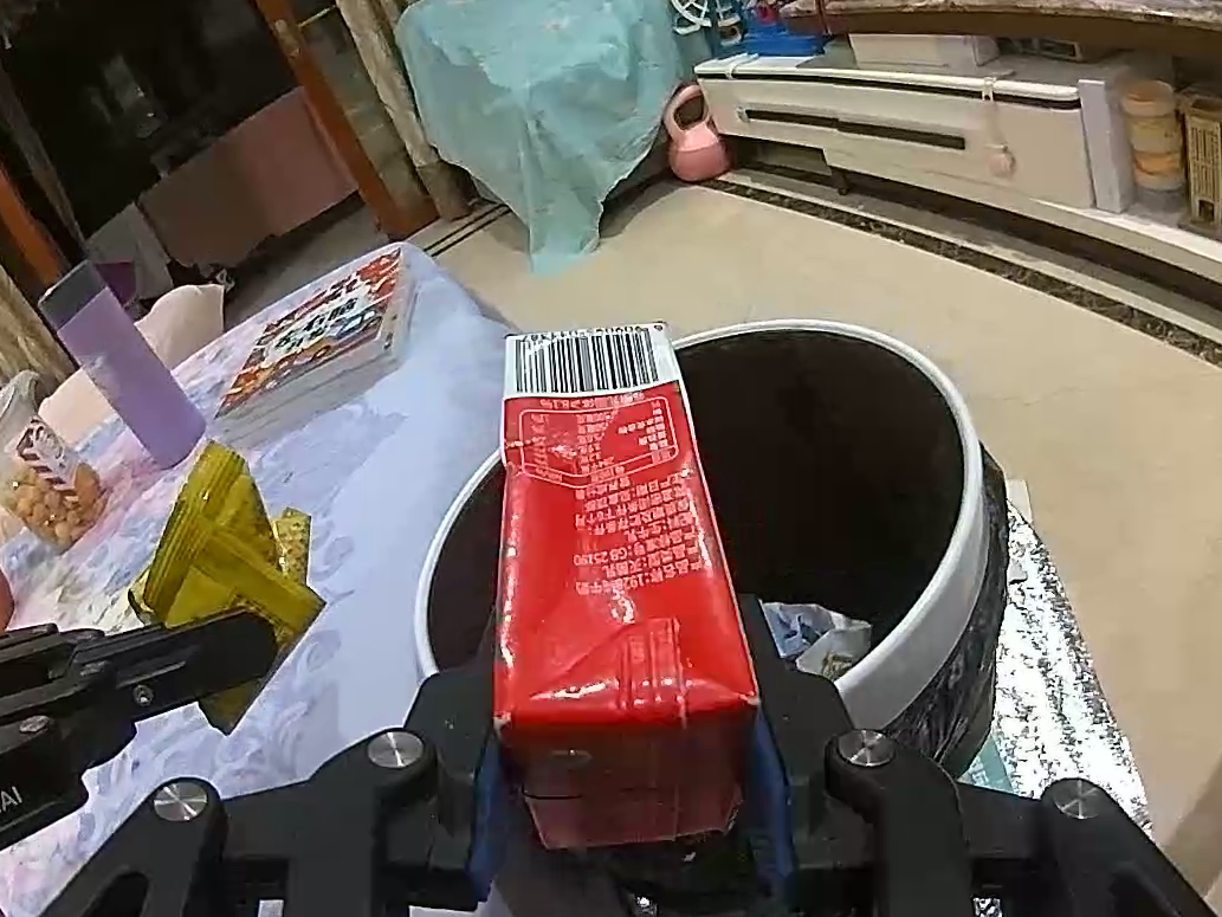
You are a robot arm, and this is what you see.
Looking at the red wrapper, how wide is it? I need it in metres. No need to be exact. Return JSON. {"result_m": 0.03}
